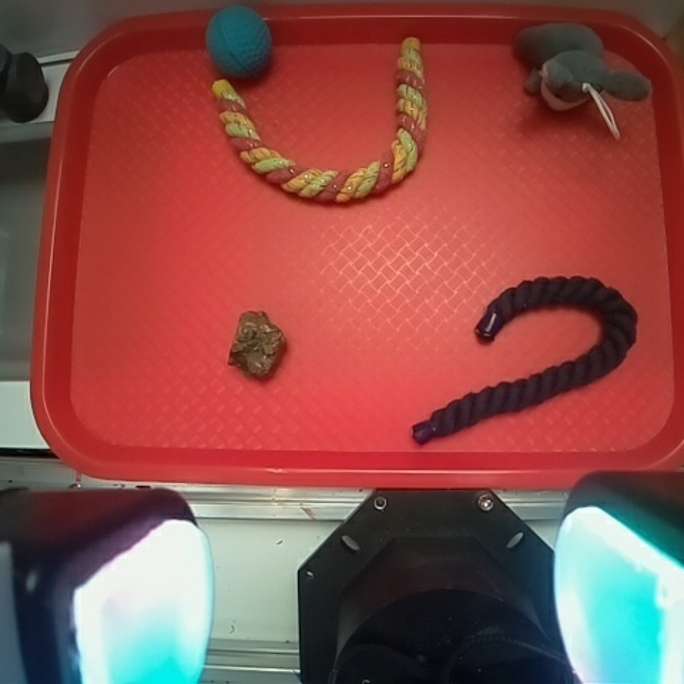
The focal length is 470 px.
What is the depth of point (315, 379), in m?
0.292
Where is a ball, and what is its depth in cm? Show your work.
Position in the image: (241, 39)
Edges: (207, 42), (272, 42)
Span in the image = 272 − 207 = 65 px
Actual span ≈ 4.2 cm
Distance = focal length × actual span / span in the image = 470 × 4.2 / 65 = 30.4 cm
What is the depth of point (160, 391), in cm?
29.6
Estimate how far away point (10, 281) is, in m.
0.321
